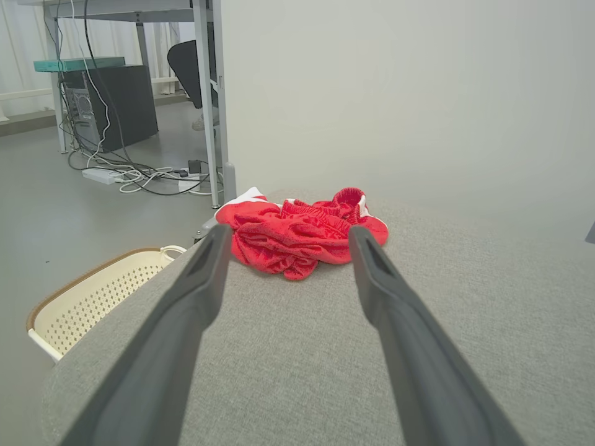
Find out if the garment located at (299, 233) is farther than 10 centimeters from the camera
yes
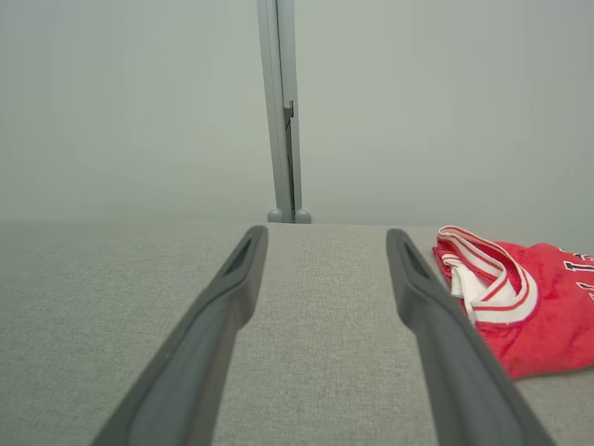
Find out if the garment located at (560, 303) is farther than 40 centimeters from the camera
no
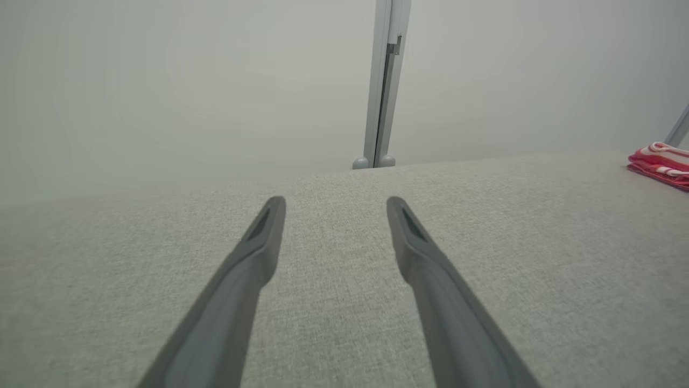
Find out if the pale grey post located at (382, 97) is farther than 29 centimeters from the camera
yes
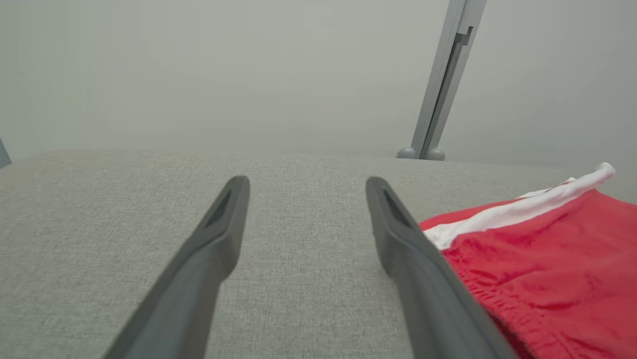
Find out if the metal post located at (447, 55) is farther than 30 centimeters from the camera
yes
